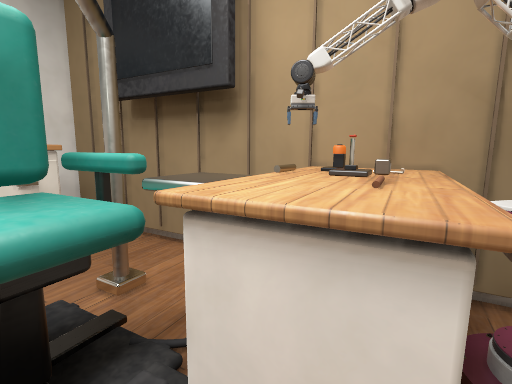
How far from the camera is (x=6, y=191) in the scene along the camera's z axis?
2.13m

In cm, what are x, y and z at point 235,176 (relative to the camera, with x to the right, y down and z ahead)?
(-8.3, -6.3, 113.4)

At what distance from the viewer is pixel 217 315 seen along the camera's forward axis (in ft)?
2.43

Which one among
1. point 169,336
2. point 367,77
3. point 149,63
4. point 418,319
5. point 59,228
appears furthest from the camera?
point 149,63

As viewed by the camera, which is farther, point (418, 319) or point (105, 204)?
point (105, 204)

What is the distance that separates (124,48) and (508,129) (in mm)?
2619

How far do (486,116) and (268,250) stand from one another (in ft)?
4.96

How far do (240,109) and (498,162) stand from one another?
1.60 meters

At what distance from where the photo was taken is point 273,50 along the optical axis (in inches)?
76.46

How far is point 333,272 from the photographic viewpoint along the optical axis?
0.57 meters

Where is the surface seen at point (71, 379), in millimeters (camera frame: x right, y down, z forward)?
(-660, 670, 1000)

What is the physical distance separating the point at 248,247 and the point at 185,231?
0.644 ft

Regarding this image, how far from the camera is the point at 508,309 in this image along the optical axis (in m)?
1.58

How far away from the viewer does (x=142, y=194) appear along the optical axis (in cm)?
275.9

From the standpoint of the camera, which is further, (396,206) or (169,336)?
(169,336)

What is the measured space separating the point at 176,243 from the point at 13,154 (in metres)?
1.66

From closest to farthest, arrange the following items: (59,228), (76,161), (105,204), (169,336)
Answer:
(59,228) < (105,204) < (76,161) < (169,336)

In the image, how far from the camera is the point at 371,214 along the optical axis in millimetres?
485

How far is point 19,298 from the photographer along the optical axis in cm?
86.4

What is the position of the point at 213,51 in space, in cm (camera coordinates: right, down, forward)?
(-28.6, -94.5, 188.1)

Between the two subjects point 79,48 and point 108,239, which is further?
point 79,48

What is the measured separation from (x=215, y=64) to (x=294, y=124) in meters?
0.67

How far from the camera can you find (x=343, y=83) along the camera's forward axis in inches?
69.09
